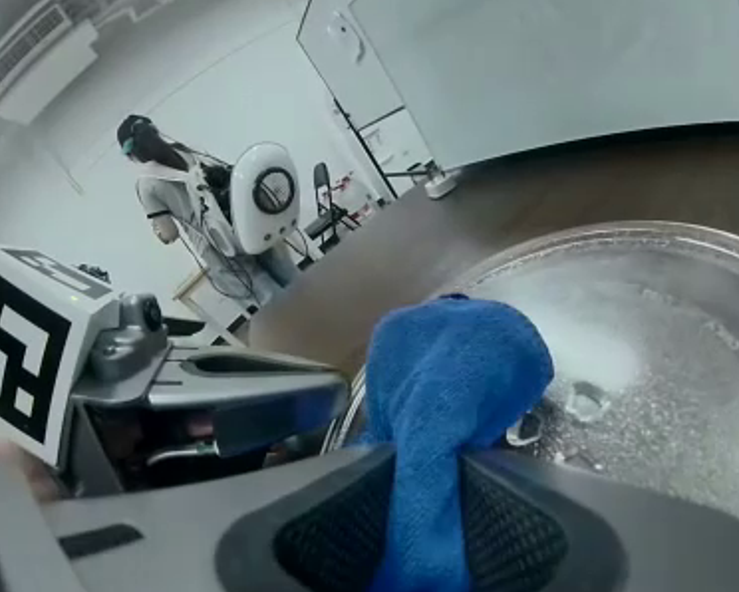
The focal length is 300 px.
Does the camera see pixel 547,316 from a shorter distance than pixel 320,84? Yes or no?
Answer: yes
I need to know which is nearer the camera, pixel 322,203 or pixel 503,360.
Answer: pixel 503,360
I need the actual distance from pixel 171,380 to pixel 503,360, not the on-screen one. In millimetres, please.
Answer: 150
Depth reading at pixel 171,380 in millimetres?
Answer: 134
what depth is pixel 390,432 at
In millimetres, please.
Answer: 112
depth of pixel 511,207
In millimetres, please.
Answer: 248
Please estimate how far pixel 320,84 lies from pixel 390,432. In millimetres, please.
Answer: 3330
What is the true 3D distance from pixel 511,207 to pixel 547,316 in millimetres?
Answer: 151
